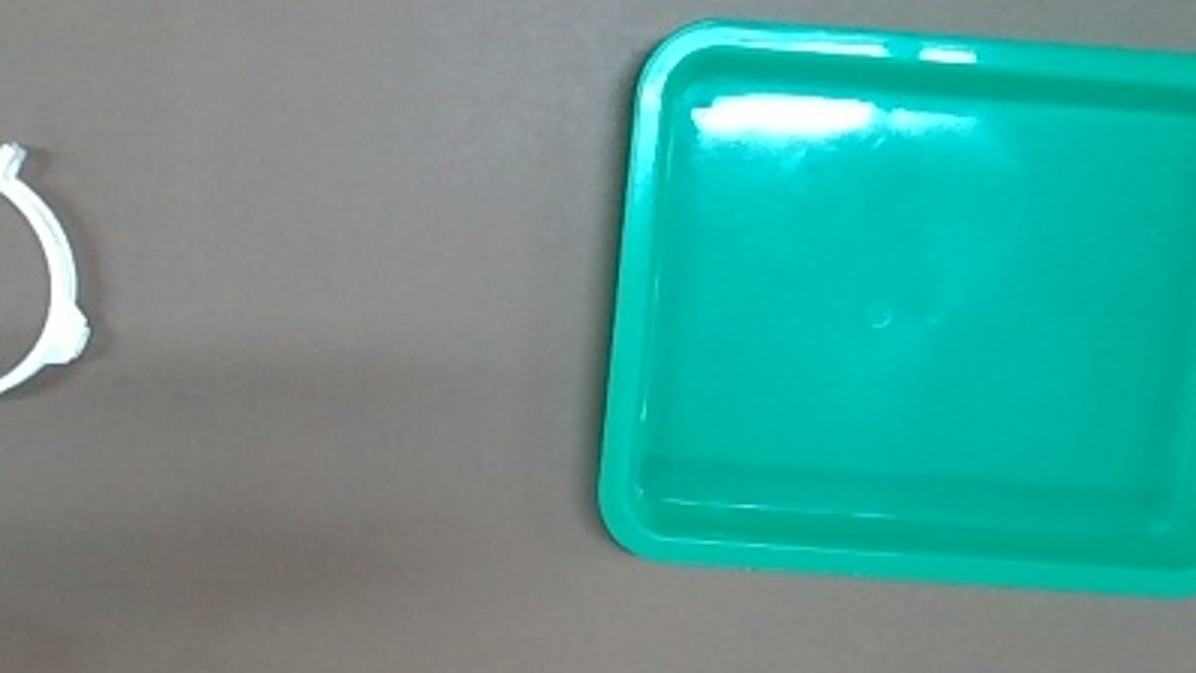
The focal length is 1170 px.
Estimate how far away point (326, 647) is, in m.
0.63
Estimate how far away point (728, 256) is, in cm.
58.5
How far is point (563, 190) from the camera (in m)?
0.58
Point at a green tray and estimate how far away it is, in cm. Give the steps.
Position in the image: (963, 295)
Endpoints: (949, 582), (988, 40)
Span in the image = sqrt((988 - 949)**2 + (582 - 40)**2) = 543 px
True span ~ 26.4 cm
Distance = focal length * true span / span in the image = 1170 * 26.4 / 543 = 56.9 cm
